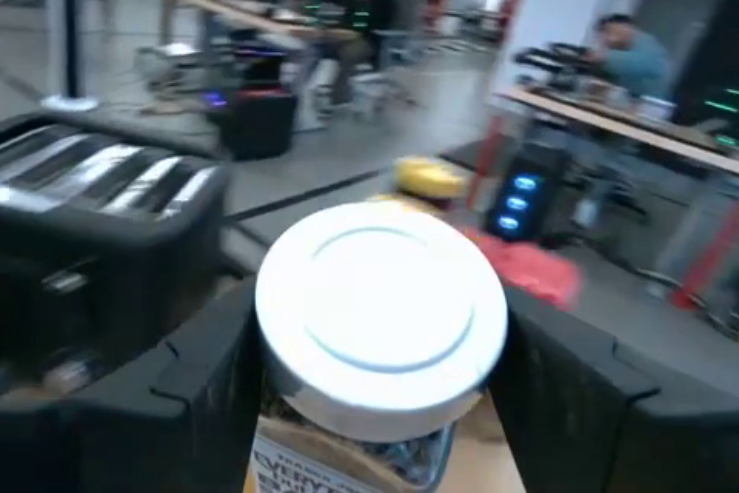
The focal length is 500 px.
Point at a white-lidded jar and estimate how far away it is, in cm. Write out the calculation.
Pixel: (382, 308)
Endpoints: (259, 321), (505, 321)
Size in the image = 505 - 259 = 246 px
Real size ≈ 4.2 cm
Distance from the camera = focal length · real size / size in the image = 500 · 4.2 / 246 = 8.5 cm
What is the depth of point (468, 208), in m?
2.99
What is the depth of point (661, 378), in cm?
6.3
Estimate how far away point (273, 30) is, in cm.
306.2
